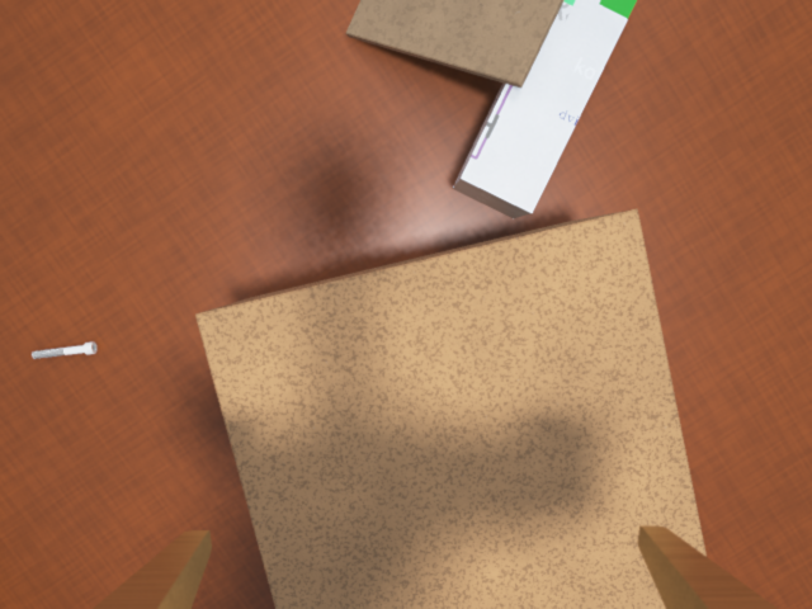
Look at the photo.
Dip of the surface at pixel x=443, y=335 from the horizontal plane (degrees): 0 deg
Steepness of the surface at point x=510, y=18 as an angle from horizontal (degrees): 28 deg
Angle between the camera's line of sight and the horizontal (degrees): 85 deg
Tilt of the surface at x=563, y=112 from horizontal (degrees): 0 deg
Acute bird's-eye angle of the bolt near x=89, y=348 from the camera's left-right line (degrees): 7 deg
